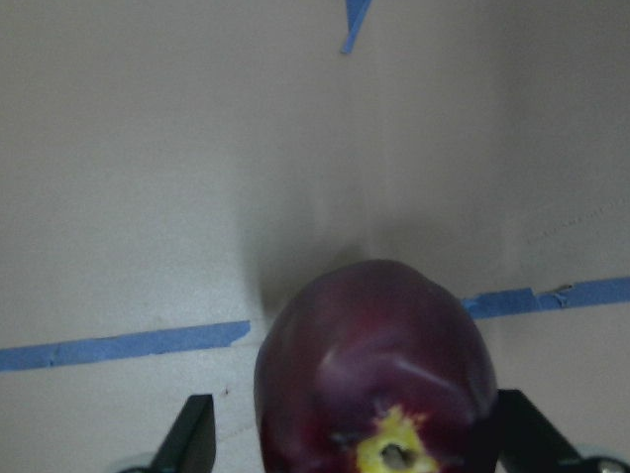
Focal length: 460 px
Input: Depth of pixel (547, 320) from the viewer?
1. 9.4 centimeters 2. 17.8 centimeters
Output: 2
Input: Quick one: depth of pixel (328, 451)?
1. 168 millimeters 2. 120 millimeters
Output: 2
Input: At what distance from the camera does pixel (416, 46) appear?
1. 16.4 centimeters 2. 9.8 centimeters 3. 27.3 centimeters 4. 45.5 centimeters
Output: 1
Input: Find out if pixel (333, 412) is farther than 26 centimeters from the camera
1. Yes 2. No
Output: 2
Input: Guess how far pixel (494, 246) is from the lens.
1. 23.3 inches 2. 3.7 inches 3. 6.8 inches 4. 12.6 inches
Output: 3
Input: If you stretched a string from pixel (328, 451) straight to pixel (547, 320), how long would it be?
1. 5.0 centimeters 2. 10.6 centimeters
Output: 2
